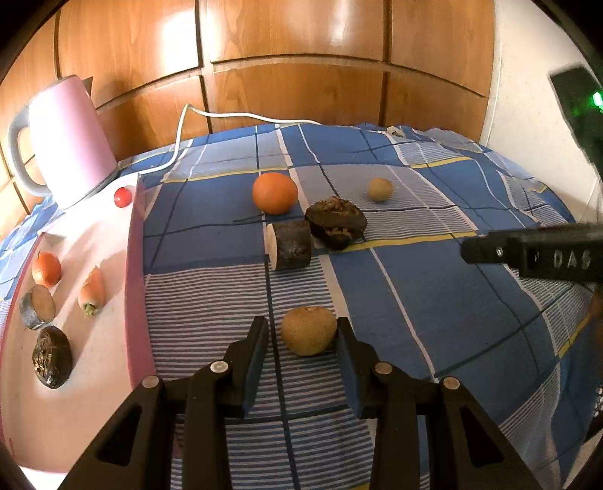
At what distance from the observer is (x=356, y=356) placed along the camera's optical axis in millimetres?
81

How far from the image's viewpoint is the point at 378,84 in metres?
0.39

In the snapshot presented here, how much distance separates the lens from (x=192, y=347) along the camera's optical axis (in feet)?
0.38

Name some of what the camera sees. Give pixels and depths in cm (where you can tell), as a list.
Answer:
- cut slice [38,306]
- small orange fruit [46,268]
- white cord [225,115]
- dark rough fruit [335,222]: 16.2 cm
- brown round fruit [309,329]: 10.2 cm
- pink tray [112,264]: 15.5 cm

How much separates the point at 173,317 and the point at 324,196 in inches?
7.02

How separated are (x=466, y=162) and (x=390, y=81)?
28.1 cm

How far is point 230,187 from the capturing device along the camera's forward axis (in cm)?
24.3

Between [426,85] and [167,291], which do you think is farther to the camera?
[426,85]

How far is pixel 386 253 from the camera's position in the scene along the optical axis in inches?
6.61

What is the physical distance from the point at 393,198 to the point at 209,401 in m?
0.24

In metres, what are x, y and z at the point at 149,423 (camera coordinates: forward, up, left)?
(0.043, -0.045, 0.042)

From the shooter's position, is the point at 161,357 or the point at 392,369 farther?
the point at 161,357

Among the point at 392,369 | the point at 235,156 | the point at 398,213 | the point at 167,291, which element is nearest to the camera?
the point at 392,369

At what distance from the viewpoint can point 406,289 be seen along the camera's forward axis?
14.3 centimetres

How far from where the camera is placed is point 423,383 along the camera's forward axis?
0.07 metres

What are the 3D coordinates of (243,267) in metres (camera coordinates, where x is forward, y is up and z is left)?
(0.159, -0.004, 0.039)

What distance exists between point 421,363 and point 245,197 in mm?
212

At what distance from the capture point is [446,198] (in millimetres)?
234
